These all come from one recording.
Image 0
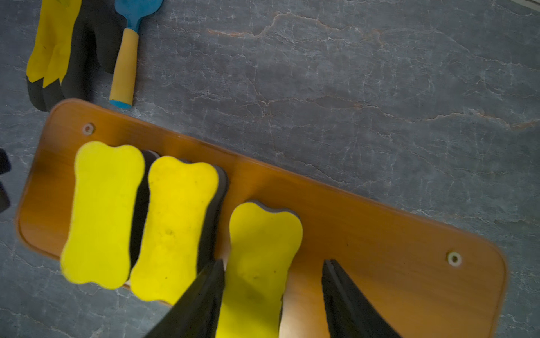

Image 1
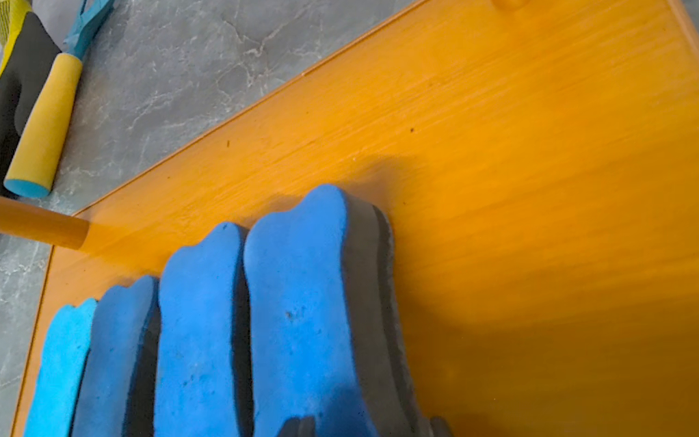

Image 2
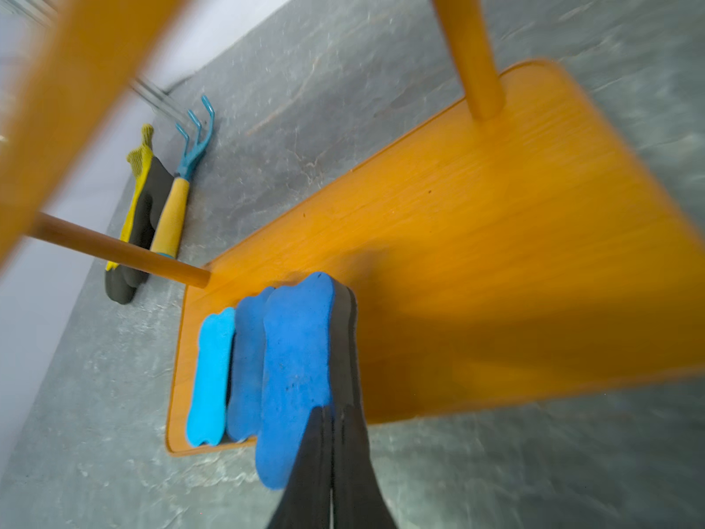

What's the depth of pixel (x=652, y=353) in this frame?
10.3 cm

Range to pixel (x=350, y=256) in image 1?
11.0 cm

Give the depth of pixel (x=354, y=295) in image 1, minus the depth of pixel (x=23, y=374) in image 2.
-33.2 cm

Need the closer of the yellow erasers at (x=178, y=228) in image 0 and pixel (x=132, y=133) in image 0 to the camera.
the yellow erasers at (x=178, y=228) in image 0

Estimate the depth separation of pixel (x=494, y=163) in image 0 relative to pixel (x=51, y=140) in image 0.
12.4 cm

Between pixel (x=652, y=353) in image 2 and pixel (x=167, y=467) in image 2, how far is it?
28.3 cm

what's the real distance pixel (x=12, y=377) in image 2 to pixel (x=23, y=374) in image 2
1.2 cm

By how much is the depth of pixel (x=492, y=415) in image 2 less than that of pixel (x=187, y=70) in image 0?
15.1 cm

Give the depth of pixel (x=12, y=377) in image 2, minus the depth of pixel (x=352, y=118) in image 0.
17.2 cm

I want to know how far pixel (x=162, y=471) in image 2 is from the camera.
21.6 cm

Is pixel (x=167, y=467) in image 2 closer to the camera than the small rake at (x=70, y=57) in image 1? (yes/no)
yes

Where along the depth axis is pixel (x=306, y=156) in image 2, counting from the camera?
24.0 cm

